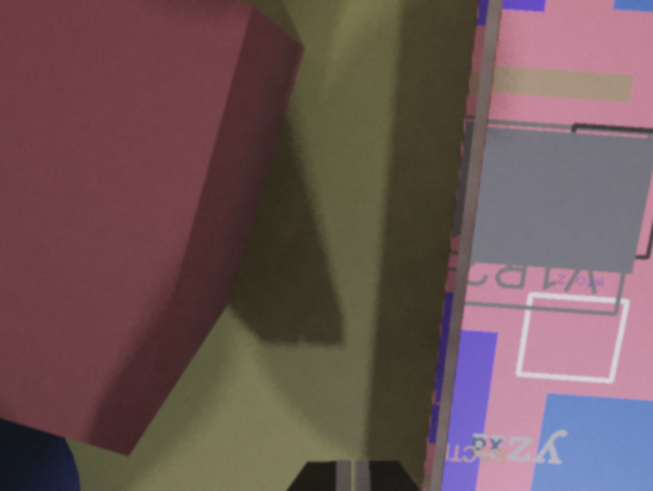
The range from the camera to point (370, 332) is 0.109 metres.
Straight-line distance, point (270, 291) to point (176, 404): 0.030 metres.
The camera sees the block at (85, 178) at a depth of 0.056 metres.
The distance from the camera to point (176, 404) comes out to 0.115 metres.
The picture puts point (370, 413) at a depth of 0.113 metres.
